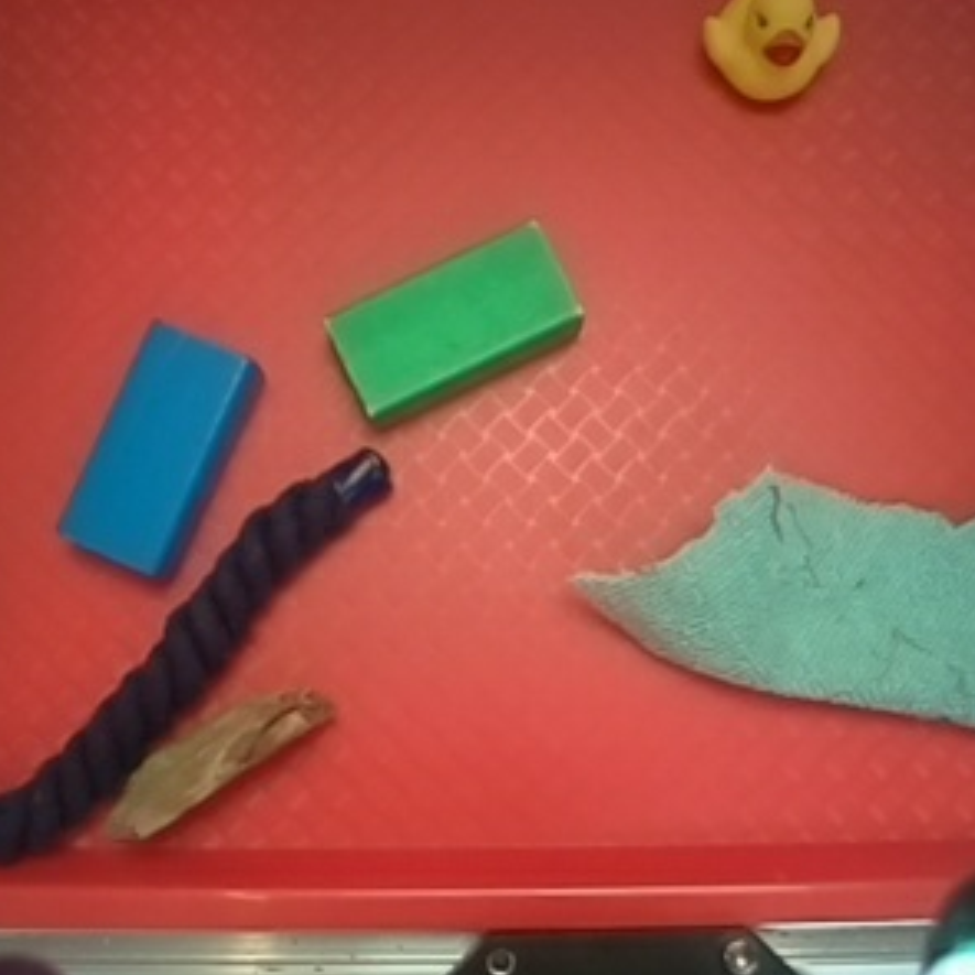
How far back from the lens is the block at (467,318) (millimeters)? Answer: 281 mm.
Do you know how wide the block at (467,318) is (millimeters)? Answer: 32 mm.
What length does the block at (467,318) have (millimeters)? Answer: 62 mm.
